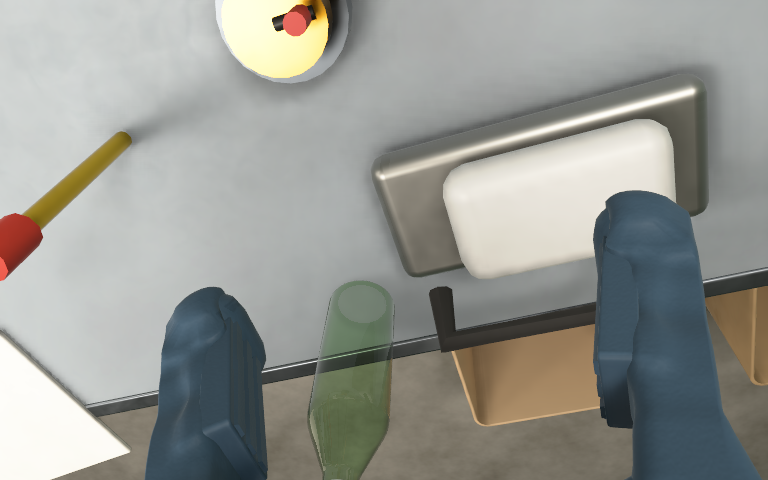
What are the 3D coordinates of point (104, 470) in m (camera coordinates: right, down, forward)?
(-1.073, 0.885, 2.203)

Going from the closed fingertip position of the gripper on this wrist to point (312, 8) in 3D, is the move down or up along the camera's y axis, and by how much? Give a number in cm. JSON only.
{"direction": "up", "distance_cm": 16.9}

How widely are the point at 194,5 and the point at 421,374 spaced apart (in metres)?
1.550

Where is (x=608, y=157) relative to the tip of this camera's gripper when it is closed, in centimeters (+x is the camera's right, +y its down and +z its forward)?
(16.1, -7.1, 30.6)

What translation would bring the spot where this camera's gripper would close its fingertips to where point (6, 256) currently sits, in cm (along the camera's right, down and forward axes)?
(-24.0, 0.1, 23.2)

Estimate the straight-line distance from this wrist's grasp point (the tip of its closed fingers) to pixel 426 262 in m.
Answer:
0.418

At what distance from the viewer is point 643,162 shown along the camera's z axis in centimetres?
42.7

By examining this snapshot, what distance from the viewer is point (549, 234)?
0.464m

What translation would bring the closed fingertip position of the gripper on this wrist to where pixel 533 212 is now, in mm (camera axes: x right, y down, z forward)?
(112, -31, 331)

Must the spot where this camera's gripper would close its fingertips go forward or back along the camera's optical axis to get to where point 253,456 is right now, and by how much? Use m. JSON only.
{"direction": "back", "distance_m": 0.025}

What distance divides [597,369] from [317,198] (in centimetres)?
47.7

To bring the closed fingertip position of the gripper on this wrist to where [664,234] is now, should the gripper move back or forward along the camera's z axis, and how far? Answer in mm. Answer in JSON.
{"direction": "back", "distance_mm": 27}

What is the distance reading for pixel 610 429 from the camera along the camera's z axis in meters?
1.951

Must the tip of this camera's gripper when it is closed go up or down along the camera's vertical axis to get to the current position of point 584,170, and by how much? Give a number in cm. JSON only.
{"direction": "up", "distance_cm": 6.2}

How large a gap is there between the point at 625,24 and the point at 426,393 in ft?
5.243

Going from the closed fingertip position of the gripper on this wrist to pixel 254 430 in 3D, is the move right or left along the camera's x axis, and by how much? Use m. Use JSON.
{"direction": "left", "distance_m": 0.029}

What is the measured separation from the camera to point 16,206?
56.8 cm

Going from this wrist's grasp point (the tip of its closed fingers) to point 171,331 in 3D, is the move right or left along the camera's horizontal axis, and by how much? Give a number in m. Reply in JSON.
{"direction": "left", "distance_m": 0.049}

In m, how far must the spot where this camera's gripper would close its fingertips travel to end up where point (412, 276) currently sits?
0.432

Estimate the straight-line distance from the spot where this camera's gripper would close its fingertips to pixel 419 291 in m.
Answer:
0.482
